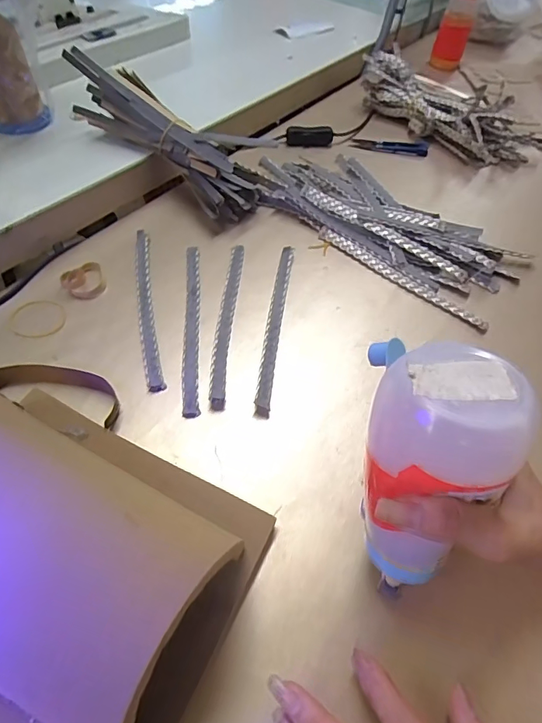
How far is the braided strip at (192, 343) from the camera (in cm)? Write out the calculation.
Endpoints: (191, 247), (190, 418)
Actual size ≈ 15.1 cm
Size in pixels = sqrt((191 - 190)^2 + (418 - 247)^2) = 171 px
Focal length ≈ 450 px
Depth = focal length * actual size / size in pixels = 450 * 15.1 / 171 = 39.7 cm
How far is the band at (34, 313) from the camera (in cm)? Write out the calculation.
Endpoints: (9, 319), (66, 319)
Actual size ≈ 5.0 cm
Size in pixels = 66 - 9 = 57 px
Depth = focal length * actual size / size in pixels = 450 * 5.0 / 57 = 39.5 cm
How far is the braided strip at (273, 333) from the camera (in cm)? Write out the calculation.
Endpoints: (287, 246), (260, 418)
Actual size ≈ 15.6 cm
Size in pixels = sqrt((287 - 260)^2 + (418 - 246)^2) = 174 px
Depth = focal length * actual size / size in pixels = 450 * 15.6 / 174 = 40.3 cm
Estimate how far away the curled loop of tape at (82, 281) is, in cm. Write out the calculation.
Endpoints: (61, 286), (101, 269)
Actual size ≈ 4.1 cm
Size in pixels = sqrt((101 - 61)^2 + (286 - 269)^2) = 43 px
Depth = focal length * actual size / size in pixels = 450 * 4.1 / 43 = 42.9 cm
